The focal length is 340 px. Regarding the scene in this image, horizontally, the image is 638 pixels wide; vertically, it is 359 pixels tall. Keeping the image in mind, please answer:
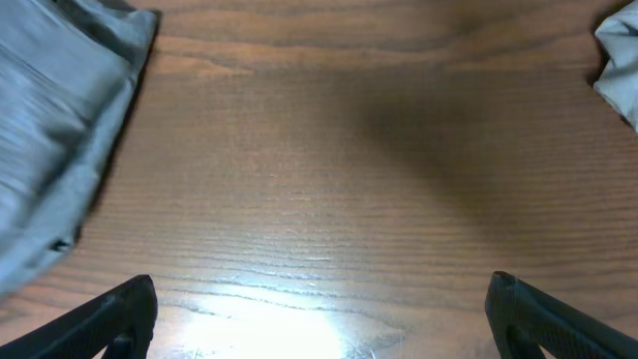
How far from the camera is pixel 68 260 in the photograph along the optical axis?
24.8 centimetres

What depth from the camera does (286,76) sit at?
0.25 meters

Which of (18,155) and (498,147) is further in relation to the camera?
(18,155)

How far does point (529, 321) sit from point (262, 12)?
10.04 inches

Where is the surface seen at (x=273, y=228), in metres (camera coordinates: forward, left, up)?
(0.237, 0.032, -0.034)

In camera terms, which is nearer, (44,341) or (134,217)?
(44,341)

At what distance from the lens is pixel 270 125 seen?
244mm

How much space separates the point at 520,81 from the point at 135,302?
25.8 centimetres

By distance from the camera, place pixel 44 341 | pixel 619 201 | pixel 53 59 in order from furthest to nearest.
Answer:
1. pixel 53 59
2. pixel 619 201
3. pixel 44 341

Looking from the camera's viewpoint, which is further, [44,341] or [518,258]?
[518,258]

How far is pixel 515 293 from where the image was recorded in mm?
82

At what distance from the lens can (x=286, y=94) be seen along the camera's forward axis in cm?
24.5

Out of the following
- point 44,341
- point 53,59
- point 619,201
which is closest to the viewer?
point 44,341

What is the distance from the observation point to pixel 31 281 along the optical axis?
24.9 cm

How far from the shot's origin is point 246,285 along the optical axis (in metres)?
0.23

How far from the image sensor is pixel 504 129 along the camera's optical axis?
0.23 m

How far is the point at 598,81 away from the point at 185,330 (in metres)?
0.32

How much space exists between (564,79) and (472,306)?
0.17 m

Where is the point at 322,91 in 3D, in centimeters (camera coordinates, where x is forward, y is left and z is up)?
(24.3, -0.2, 6.4)

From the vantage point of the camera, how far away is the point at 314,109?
0.796ft

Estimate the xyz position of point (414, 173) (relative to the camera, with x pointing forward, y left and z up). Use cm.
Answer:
(23.2, -6.6, 0.4)

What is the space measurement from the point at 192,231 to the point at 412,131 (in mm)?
172

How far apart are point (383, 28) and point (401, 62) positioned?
1.16 inches
